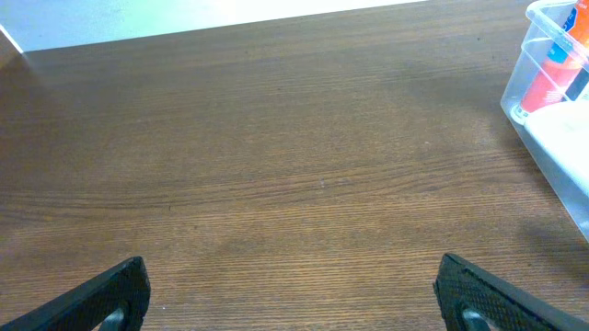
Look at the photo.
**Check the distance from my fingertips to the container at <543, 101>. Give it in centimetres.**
Approximately 28.4 cm.

